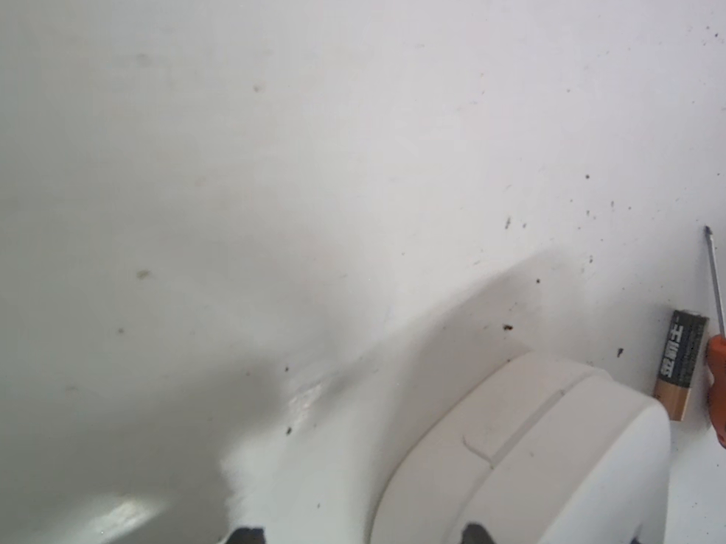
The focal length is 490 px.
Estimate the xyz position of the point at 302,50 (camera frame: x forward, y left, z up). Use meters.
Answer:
(0.088, 0.011, 0.037)

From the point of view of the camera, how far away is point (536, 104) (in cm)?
13.5

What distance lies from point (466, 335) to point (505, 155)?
4.6cm

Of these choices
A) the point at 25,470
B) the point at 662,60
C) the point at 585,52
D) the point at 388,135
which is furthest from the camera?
the point at 662,60

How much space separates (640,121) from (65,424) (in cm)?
19.0

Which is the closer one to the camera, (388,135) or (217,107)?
(217,107)

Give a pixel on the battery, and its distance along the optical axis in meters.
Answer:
(679, 365), 0.232 meters

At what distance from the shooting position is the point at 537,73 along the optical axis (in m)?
0.133

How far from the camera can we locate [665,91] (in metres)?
0.185

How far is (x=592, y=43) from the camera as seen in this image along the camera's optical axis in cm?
14.8

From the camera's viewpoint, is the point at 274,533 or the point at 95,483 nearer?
the point at 95,483

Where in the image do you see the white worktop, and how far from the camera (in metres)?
(49, 140), 0.068 metres

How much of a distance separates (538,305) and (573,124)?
5.3 cm

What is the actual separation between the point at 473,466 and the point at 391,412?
0.92 inches

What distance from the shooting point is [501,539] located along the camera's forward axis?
0.361ft

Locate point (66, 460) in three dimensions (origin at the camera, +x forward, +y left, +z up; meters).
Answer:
(0.079, 0.047, -0.028)

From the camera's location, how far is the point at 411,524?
0.395ft

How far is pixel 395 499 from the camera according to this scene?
0.411ft

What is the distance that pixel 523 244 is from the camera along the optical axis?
0.144 m
